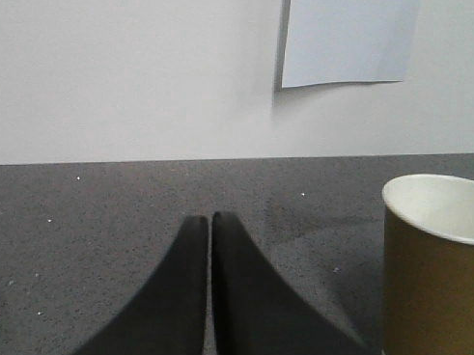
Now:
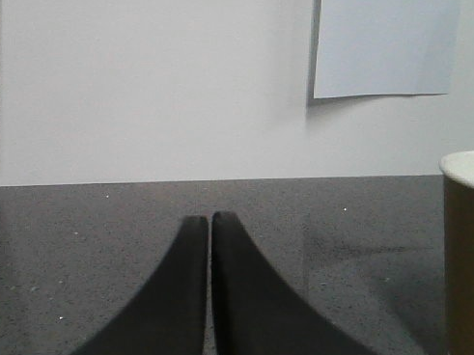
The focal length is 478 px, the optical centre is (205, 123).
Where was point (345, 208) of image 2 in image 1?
[303, 193]
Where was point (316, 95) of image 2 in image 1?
[284, 85]
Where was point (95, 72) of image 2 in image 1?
[64, 55]
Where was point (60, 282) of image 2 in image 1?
[36, 275]
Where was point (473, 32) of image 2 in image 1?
[432, 23]
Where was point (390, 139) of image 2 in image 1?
[349, 123]
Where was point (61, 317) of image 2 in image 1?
[39, 313]
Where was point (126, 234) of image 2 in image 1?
[98, 222]
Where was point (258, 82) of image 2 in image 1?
[226, 67]
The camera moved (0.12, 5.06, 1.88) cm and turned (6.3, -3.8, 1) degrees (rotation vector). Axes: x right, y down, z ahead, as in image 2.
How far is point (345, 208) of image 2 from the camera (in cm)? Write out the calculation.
Match in image 1: (303, 193)
Lens distortion: small
With the camera's turn undone = (303, 193) rotated by (-6.3, 3.8, -1) degrees = (341, 247)
Shift in y = 247 - 208 = 39 px
Pixels from centre = 247 - 123 = 124 px
Depth = (focal length × move down - pixels from centre × move ahead) / shift = (478 × 5.06 - 124 × 1.88) / 39 = (2418.68 - 233.12) / 39 = 2185.56 / 39 = 56.0 cm
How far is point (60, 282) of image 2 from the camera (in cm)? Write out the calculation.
Match in image 1: (36, 275)
Lens distortion: small
With the camera's turn undone = (36, 275) rotated by (-6.3, 3.8, -1) degrees = (68, 334)
Shift in y = 334 - 282 = 52 px
Pixels from centre = 334 - 123 = 211 px
Depth = (focal length × move down - pixels from centre × move ahead) / shift = (478 × 5.06 - 211 × 1.88) / 52 = (2418.68 - 396.68) / 52 = 2022 / 52 = 38.9 cm
